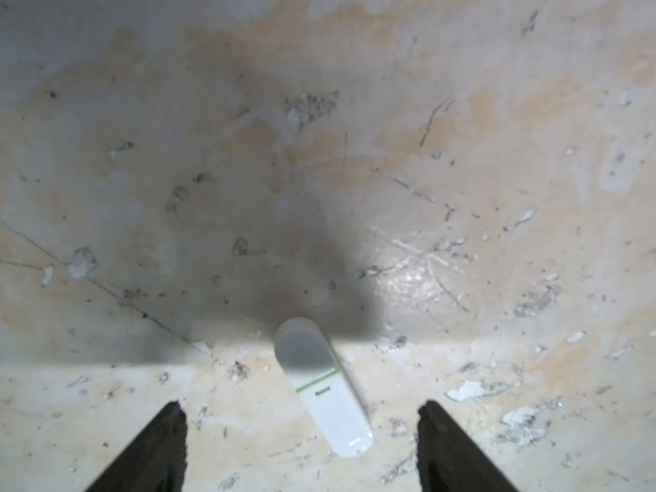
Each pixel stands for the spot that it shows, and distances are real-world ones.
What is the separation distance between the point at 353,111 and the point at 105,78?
0.063 metres

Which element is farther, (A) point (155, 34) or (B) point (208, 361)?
(B) point (208, 361)

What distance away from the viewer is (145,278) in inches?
3.89

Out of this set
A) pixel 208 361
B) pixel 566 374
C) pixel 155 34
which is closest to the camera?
pixel 155 34

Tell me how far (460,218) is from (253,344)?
0.251ft

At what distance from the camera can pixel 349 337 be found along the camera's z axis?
116 mm

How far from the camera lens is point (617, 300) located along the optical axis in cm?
12.5

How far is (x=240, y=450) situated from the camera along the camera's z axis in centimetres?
12.8

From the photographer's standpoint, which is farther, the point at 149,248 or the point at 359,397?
the point at 359,397

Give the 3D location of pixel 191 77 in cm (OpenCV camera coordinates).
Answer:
(-3.5, -4.0, 8.1)

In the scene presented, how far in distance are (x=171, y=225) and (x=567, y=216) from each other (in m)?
0.122

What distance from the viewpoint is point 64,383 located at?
10.8cm

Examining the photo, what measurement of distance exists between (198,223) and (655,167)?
141 mm

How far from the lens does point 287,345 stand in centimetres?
10.6

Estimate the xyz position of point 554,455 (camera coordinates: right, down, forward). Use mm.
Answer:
(96, 83, 151)

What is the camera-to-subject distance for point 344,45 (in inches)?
3.26

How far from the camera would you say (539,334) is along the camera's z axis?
126mm

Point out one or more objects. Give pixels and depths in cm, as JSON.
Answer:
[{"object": "table", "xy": [517, 187], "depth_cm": 10.3}, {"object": "white drive", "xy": [323, 389], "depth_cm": 11.3}]
